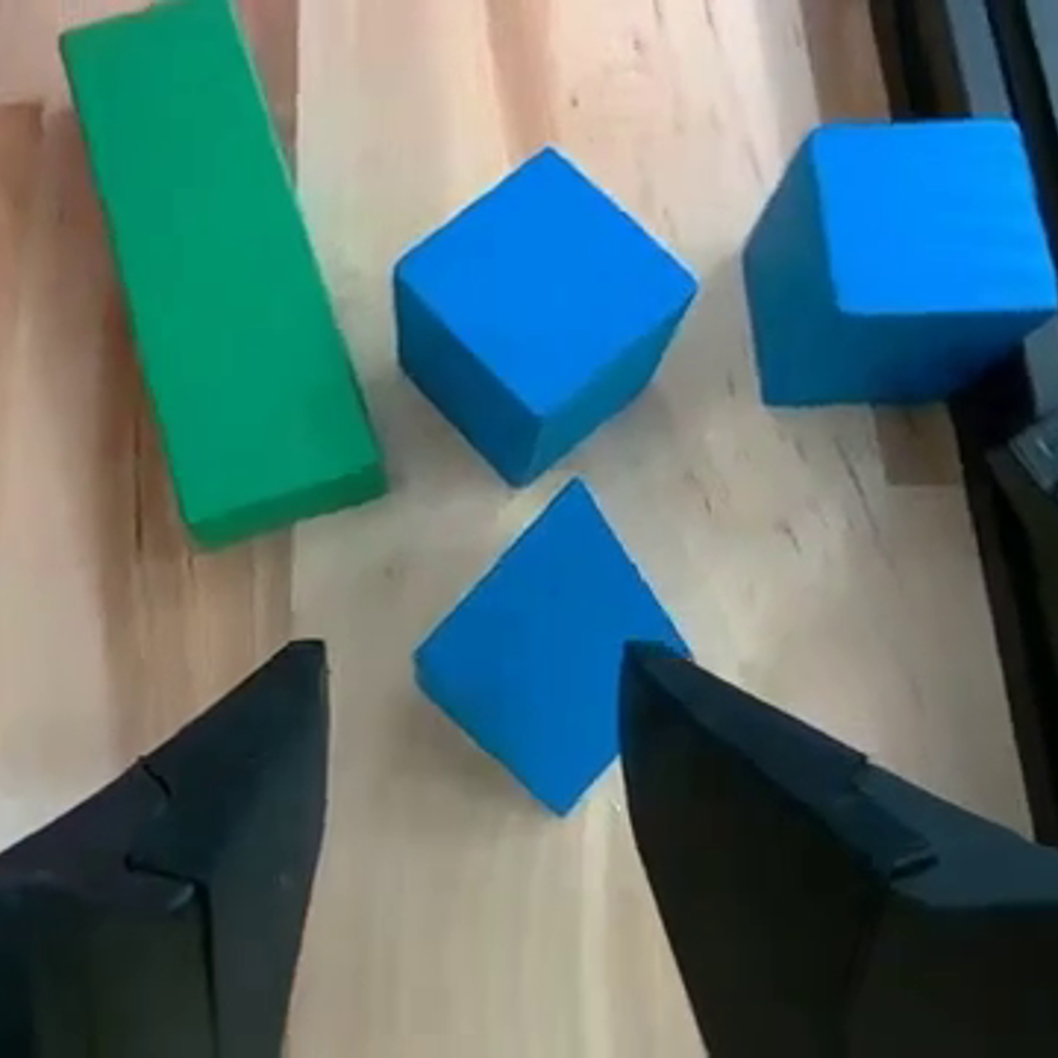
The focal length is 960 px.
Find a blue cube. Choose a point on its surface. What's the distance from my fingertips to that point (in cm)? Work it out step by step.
Where the fingertips would meet: pixel (498, 693), depth ≈ 10.9 cm
Blue cube: pixel (548, 639), depth ≈ 12.7 cm
Forward = object depth − fingertip depth = 12.7 − 10.9 = 1.8 cm
Right of the fingertips ≈ 0.8 cm
Down from the fingertips ≈ -0.4 cm
Total distance = √(forward² + right² + down²) = √(1.8² + 0.8² + (-0.4)²) = 2.0 cm
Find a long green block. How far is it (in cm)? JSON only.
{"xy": [216, 265], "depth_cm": 14.9}
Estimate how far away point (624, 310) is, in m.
0.127
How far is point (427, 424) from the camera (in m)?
0.156
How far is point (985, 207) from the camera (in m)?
0.130
